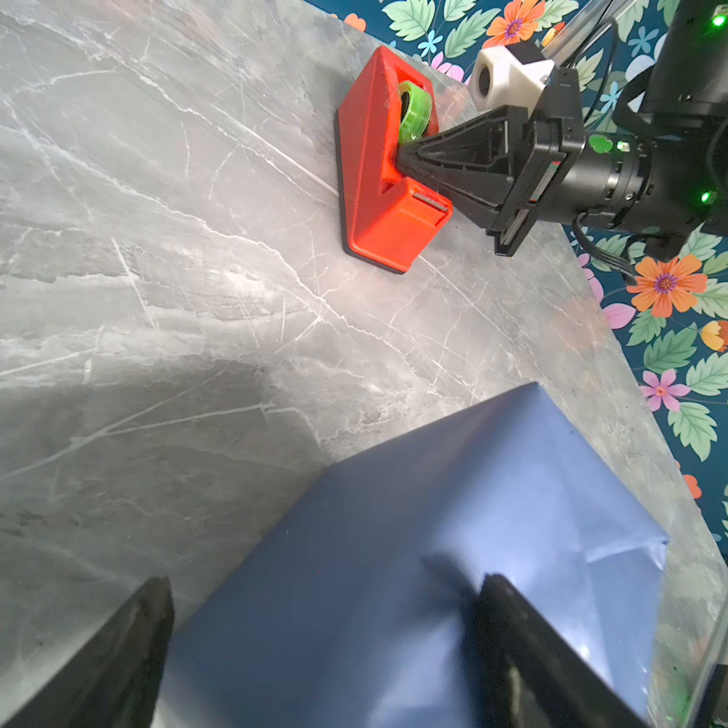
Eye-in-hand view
how much to move the arm left or right and up or down so it lines up with the bright green tape roll at x=414, y=110
In inches, please. Just the number. Use signs: + is left and down.
-3, -4
How far to go forward till I'm level with the bright green tape roll at x=414, y=110 (inches)? Just the number.
12
In this image, how far are the gripper's fingertips from the narrow red plastic tape dispenser at x=372, y=213 (inches)? Just the number.
10
